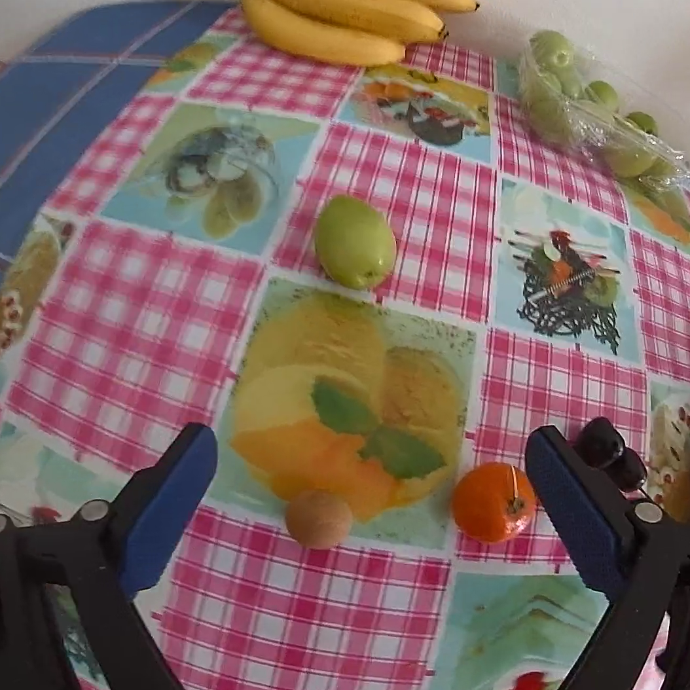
### After swapping the positions of the tangerine at (493, 501) and the green fruit at (355, 242) in an editor, which side of the tangerine at (493, 501) is the green fruit at (355, 242) on, right or left?
right

### Sweeping a vertical line from the image's left edge toward its right, would it reach the tangerine at (493, 501) before the small brown fruit at (319, 517)?
no

### With y measured upward from the image's bottom edge, which of the small brown fruit at (319, 517) or the green fruit at (355, 242) comes first when sorting by y descending?
the green fruit

### Cutting away the image from the top down, is the green fruit at (355, 242) gone before the tangerine at (493, 501)?
yes

